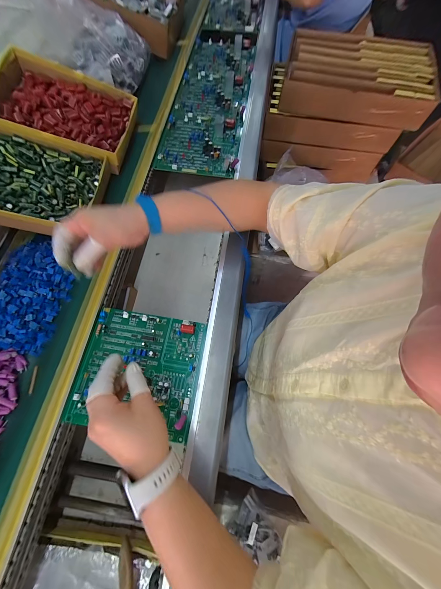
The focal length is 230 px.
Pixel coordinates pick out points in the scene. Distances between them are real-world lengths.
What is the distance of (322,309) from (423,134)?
1.122m

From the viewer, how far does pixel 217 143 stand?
1.819 ft

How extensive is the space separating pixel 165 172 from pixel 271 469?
646 mm

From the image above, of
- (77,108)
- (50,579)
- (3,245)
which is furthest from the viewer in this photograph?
(77,108)

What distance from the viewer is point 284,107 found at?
24.07 inches

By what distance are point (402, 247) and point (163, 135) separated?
55.6 cm

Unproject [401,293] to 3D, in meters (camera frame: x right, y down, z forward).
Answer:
(0.165, -0.001, 0.214)

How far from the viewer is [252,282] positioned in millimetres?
838

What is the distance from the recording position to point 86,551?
14.05 inches

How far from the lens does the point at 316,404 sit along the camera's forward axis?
0.838ft

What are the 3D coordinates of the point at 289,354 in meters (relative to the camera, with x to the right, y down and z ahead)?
(0.092, 0.080, 0.315)

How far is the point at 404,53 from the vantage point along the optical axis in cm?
61.7

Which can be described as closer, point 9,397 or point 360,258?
point 360,258

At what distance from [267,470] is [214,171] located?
61.8 cm

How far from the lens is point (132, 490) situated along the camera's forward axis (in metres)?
0.218

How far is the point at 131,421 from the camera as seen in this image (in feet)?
0.782

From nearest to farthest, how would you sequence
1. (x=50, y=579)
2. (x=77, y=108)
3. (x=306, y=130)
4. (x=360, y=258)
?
(x=360, y=258)
(x=50, y=579)
(x=77, y=108)
(x=306, y=130)

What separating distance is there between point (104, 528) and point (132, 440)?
0.920ft

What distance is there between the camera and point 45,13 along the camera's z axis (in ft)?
1.603

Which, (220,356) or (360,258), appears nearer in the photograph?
(360,258)

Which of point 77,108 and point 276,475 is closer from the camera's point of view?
point 276,475

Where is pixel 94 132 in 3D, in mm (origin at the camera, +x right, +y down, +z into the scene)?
(-268, -343, 499)

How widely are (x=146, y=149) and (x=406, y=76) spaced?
672 mm
